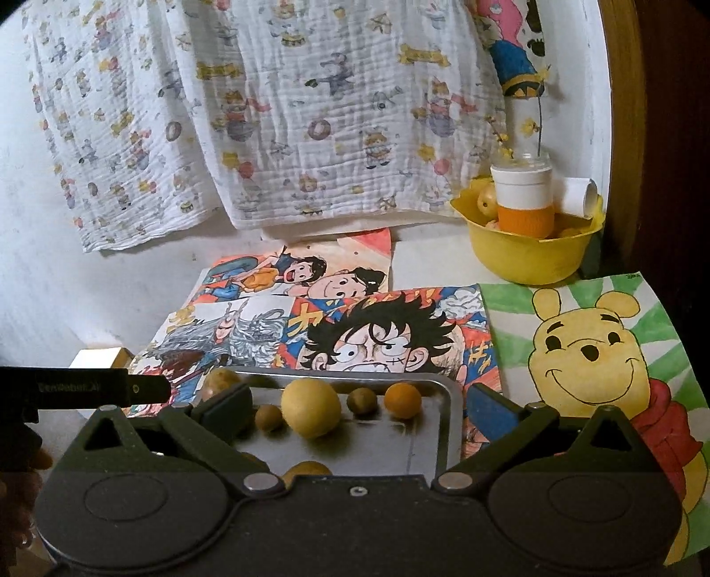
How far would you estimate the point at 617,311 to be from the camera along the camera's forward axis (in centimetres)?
32.4

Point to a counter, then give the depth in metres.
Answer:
(425, 262), 0.508 metres

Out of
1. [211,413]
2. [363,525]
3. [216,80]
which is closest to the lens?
[363,525]

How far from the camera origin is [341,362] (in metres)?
0.384

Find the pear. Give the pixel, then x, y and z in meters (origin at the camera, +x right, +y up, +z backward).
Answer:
(311, 410), at (-0.043, -0.094, -0.286)

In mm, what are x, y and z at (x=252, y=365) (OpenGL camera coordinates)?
(-139, -77, -410)

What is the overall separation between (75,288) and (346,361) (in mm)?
1042

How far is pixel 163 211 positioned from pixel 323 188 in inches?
13.85

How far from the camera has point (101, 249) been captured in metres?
0.654

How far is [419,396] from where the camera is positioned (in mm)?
297

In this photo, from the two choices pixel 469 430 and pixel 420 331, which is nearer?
pixel 469 430

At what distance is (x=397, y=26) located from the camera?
330 millimetres

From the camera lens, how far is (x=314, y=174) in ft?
1.615

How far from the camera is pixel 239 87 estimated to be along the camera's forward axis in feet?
1.320

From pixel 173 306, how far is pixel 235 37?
2.145 ft

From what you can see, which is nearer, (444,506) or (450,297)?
(444,506)

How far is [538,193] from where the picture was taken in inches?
13.48

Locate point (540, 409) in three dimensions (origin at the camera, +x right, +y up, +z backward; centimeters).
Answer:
(5.2, -3.0, -8.2)

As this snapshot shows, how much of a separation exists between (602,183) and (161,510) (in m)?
0.596
